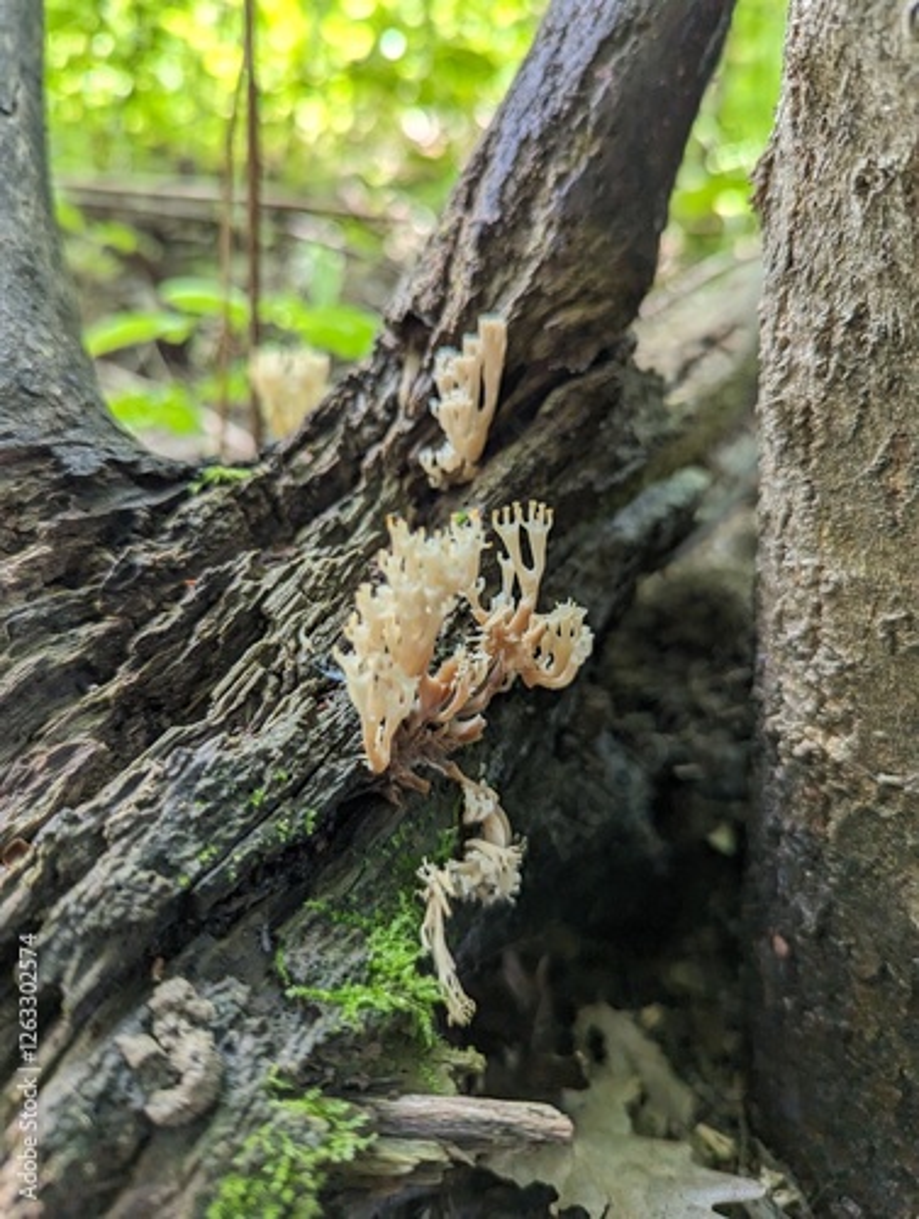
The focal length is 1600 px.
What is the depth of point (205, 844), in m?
0.421
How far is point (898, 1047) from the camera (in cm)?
46.8
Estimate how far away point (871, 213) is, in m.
0.416
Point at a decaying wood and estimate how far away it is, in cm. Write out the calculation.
Position in the image: (471, 1120)
Endpoints: (374, 1115), (574, 1127)
Size in the image = sqrt((574 - 374)**2 + (1127 - 1115)**2) = 200 px
True size ~ 5.0 cm
Depth = focal length * true size / size in the image = 1600 * 5.0 / 200 = 40.0 cm
